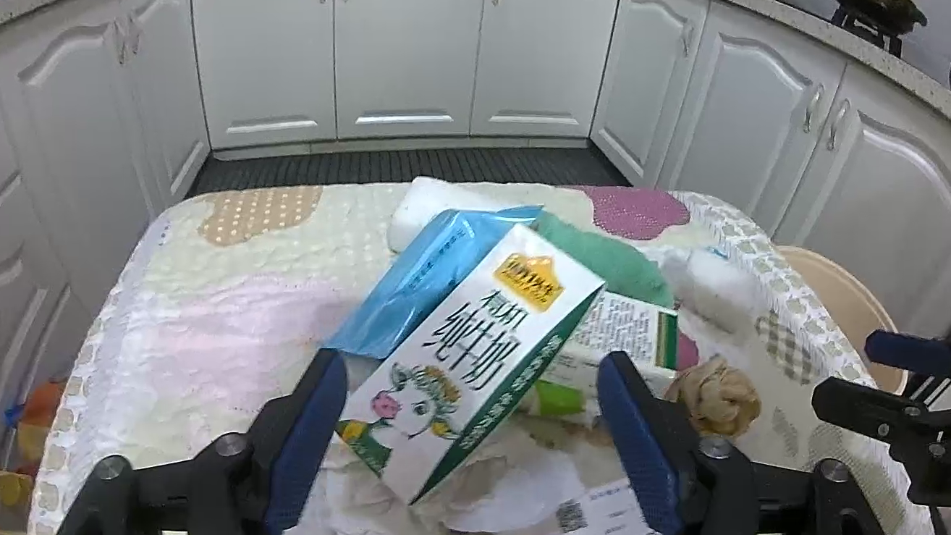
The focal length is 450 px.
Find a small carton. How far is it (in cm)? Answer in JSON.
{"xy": [463, 370], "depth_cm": 16.3}
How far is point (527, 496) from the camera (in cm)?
16.9
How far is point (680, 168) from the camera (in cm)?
113.0
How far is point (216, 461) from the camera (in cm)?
6.6
